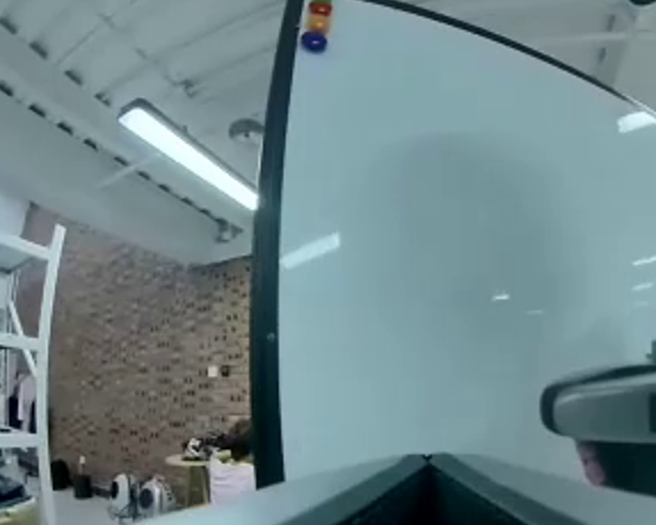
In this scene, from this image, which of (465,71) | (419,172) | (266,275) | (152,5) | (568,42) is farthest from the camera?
(152,5)

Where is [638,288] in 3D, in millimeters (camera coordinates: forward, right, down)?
(316, 377, 30)

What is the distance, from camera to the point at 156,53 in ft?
5.436

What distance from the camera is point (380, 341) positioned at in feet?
0.833

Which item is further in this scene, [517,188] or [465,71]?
[465,71]

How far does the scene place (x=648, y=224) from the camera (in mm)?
357

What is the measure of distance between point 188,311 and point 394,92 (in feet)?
10.557

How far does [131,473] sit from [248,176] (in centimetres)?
309.0

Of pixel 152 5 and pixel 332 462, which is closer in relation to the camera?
pixel 332 462

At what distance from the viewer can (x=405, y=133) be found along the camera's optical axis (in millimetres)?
322

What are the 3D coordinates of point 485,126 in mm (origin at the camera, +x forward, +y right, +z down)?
(348, 171, -157)

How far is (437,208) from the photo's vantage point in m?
0.301

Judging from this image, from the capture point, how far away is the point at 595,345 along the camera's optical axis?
282 mm

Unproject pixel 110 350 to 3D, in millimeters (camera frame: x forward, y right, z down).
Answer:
(3526, -2345, 895)

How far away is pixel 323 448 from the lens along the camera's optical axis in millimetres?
222

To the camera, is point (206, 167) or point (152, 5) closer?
point (152, 5)

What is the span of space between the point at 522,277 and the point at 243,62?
192.0 centimetres

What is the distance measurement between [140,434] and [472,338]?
3.832 m

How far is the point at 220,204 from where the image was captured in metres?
2.997

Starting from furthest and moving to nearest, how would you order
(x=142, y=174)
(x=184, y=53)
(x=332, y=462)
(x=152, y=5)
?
(x=142, y=174) > (x=184, y=53) > (x=152, y=5) > (x=332, y=462)

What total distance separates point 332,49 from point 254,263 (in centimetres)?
24.9

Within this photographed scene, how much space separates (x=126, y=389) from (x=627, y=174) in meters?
4.098

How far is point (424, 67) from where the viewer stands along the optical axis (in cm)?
36.1
